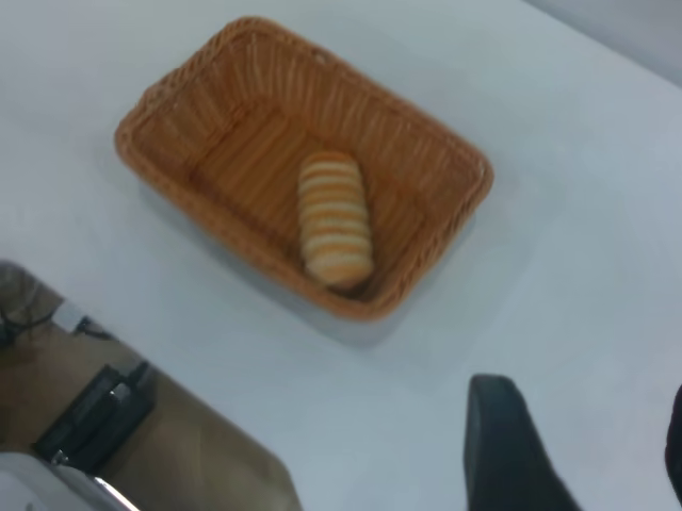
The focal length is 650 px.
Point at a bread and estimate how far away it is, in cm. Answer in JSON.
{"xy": [334, 217], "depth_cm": 57.0}
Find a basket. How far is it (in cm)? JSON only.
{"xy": [371, 307], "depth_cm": 50.6}
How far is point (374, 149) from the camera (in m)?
0.631
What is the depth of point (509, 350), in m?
0.592
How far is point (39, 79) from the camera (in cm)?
68.7
